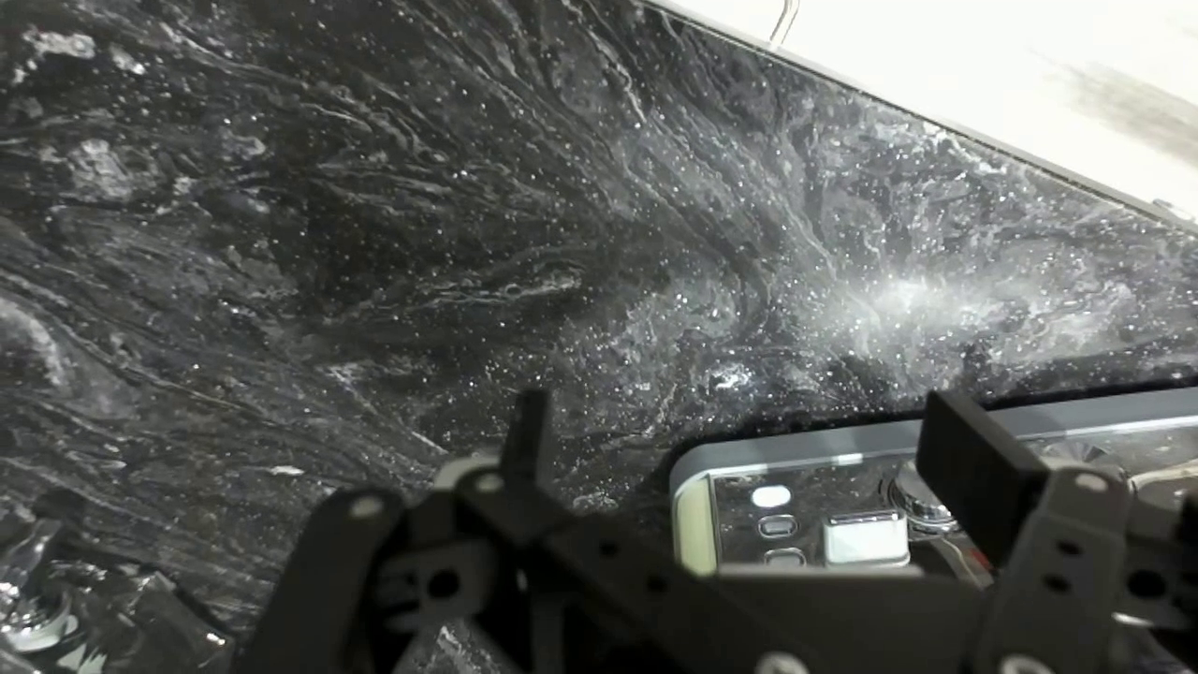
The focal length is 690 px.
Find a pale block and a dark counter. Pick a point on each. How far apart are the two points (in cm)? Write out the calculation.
Pale block: pixel (866, 539), depth: about 27.6 cm
Dark counter: pixel (421, 235), depth: about 29.3 cm
Offset in the image plane: about 22.1 cm
Depth offset = 29.3 - 27.6 = 1.7 cm
Distance = sqrt(offset in the image plane^2 + depth offset^2) = sqrt(22.1^2 + 1.7^2) = 22.2 cm
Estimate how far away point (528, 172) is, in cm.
27.6
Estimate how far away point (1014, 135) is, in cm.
25.9
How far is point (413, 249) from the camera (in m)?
0.297
